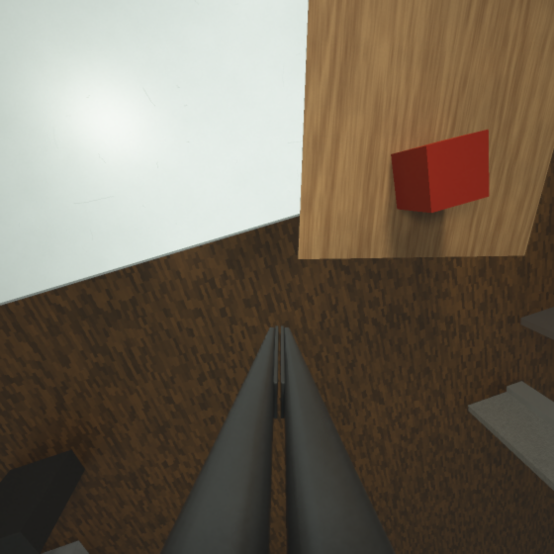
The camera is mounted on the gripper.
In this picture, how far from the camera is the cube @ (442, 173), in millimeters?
~189 mm

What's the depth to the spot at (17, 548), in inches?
~34 in

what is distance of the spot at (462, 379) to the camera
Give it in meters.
~1.31 m

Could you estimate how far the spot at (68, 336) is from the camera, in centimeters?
~99 cm

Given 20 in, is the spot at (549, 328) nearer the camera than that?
no

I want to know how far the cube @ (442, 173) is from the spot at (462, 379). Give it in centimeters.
~145 cm

